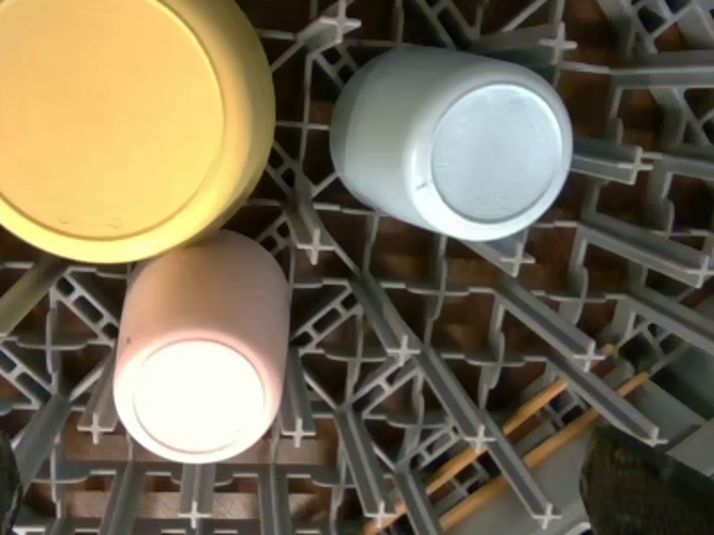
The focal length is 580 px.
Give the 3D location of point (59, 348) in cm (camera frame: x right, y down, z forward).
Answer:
(-14.7, 4.0, 27.6)

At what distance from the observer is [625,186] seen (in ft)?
1.026

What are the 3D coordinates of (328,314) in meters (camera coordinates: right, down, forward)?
(-0.015, 0.024, 0.297)

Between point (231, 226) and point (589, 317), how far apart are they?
0.207 meters

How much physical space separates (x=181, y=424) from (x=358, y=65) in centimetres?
17.0

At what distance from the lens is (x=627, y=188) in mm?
313

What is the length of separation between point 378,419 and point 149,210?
0.184m

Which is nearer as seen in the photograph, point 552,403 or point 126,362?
point 126,362

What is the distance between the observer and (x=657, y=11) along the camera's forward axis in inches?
11.08

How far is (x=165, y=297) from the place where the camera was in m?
0.199

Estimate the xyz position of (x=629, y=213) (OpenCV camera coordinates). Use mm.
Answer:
(142, -29, 318)

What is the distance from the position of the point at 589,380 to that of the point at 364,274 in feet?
0.404

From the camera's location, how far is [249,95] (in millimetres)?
189

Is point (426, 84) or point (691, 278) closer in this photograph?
point (426, 84)

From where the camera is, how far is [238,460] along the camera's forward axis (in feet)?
1.037

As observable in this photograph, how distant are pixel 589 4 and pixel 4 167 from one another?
0.265m

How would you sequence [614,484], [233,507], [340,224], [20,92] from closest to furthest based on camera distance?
1. [614,484]
2. [20,92]
3. [340,224]
4. [233,507]

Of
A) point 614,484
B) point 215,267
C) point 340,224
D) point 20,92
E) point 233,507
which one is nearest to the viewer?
point 614,484

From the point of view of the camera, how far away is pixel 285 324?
0.803 ft

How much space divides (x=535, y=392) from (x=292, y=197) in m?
0.183

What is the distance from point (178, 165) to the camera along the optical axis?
0.601 feet

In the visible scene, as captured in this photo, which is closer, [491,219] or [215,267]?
[491,219]

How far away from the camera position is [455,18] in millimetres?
259
